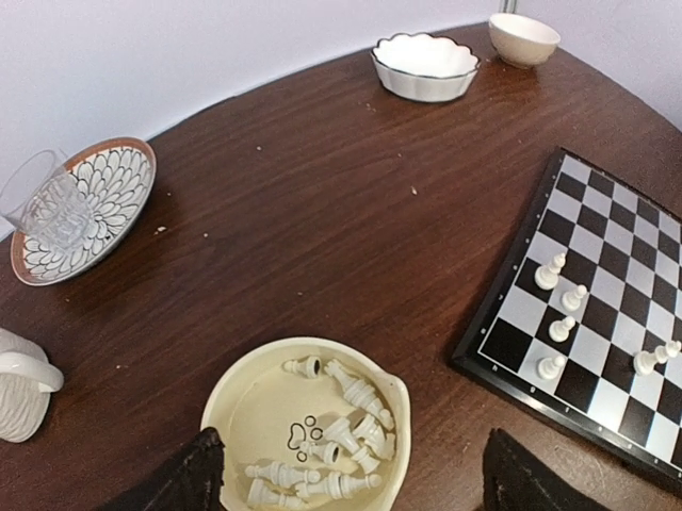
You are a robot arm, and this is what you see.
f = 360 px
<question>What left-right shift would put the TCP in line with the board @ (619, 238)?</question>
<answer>25.1 centimeters right</answer>
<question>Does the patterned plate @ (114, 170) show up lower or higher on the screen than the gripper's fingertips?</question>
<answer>higher</answer>
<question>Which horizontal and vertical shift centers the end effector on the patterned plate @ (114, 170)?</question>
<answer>29.2 centimeters left, 4.3 centimeters up</answer>
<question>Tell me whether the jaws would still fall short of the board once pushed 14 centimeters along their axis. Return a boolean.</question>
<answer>true</answer>
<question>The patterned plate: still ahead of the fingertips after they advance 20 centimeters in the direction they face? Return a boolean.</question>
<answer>true</answer>
